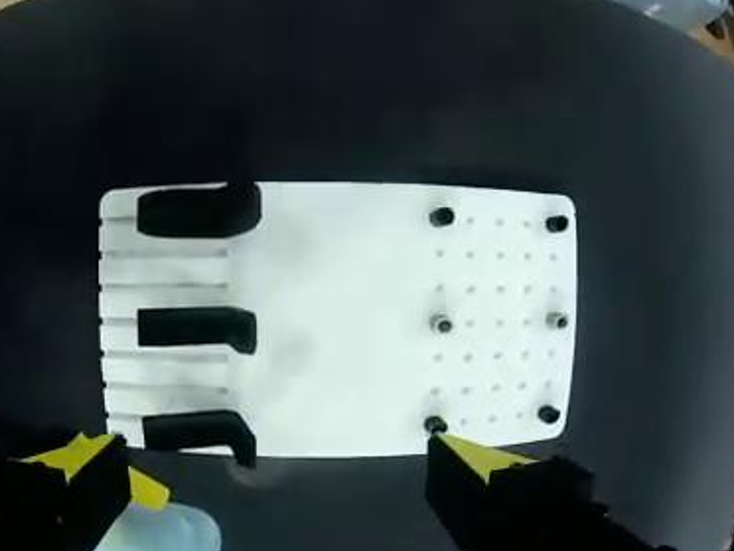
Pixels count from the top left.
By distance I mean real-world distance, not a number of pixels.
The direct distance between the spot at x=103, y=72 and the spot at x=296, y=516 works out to 31.9 cm.
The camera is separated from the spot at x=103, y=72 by 21.3 cm.
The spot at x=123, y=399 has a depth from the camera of 20.8 cm.
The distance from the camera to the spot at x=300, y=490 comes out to 23.0 cm.
